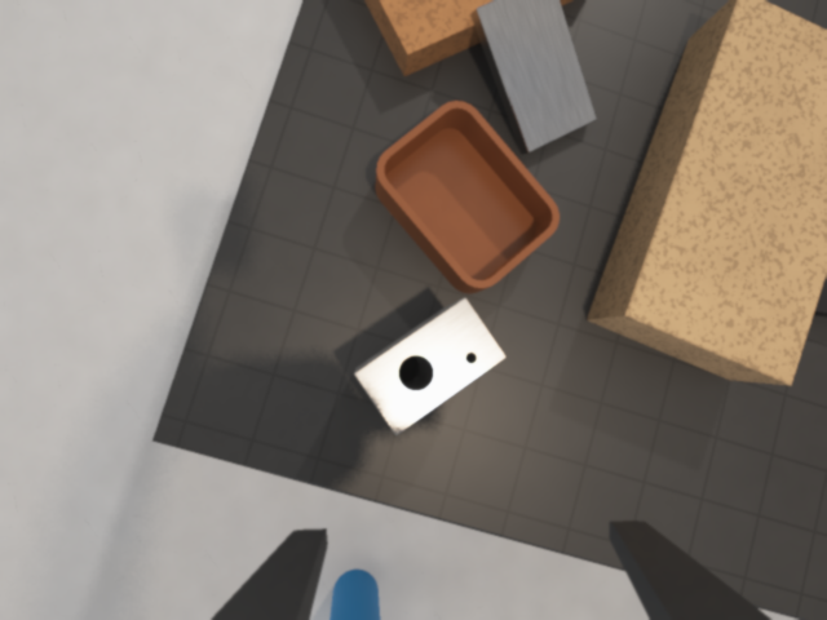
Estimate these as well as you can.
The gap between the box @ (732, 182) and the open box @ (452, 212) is 46mm.
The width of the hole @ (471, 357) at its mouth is 6mm.
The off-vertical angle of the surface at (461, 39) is 0 degrees.
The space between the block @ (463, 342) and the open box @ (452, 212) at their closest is 13mm.
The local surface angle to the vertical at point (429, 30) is 90 degrees.
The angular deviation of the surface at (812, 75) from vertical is 90 degrees.
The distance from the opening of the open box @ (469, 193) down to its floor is 27mm.
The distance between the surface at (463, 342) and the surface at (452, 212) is 101mm.
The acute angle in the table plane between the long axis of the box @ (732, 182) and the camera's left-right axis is 68 degrees.
